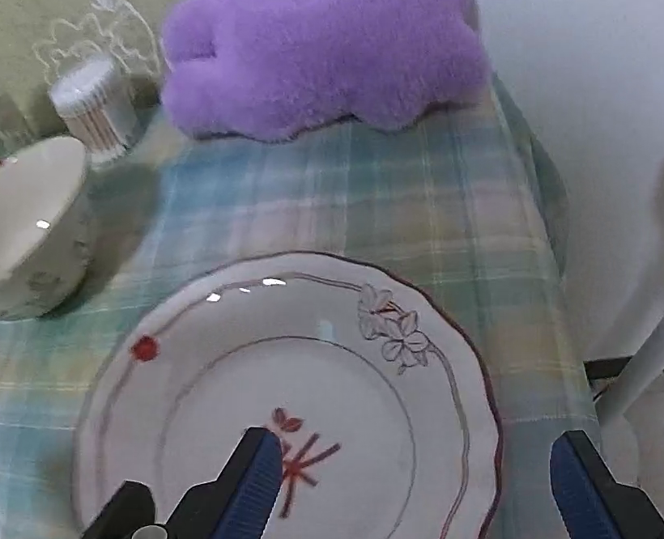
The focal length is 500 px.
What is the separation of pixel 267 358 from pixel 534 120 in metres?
0.347

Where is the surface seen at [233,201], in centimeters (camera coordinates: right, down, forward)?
(-6.2, -4.2, 30.8)

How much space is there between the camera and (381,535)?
0.172 meters

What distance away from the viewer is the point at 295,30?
28.2cm

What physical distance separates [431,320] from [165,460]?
0.133 metres

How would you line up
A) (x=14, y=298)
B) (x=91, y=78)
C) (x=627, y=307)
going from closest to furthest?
(x=14, y=298) → (x=91, y=78) → (x=627, y=307)

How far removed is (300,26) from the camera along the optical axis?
28.1cm

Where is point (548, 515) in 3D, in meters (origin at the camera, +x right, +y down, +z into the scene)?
(0.083, 0.097, 0.165)

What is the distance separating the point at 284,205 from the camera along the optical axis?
0.297 m

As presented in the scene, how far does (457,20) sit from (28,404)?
0.352 metres

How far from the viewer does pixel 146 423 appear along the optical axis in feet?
0.682

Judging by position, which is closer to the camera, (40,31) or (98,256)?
(98,256)

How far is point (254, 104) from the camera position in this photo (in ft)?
1.022

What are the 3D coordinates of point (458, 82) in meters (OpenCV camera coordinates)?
(0.078, -0.122, 0.301)

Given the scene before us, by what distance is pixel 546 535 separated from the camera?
0.526 feet

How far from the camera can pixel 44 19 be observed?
347mm

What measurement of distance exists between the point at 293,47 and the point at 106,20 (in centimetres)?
19.8

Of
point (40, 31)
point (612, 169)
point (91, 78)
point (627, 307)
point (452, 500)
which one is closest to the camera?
point (452, 500)

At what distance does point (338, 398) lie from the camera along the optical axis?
209mm

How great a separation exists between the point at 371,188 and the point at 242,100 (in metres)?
0.106

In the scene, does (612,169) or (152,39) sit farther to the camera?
(612,169)

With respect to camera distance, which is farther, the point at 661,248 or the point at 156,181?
the point at 661,248

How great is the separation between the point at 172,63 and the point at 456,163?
0.221 meters
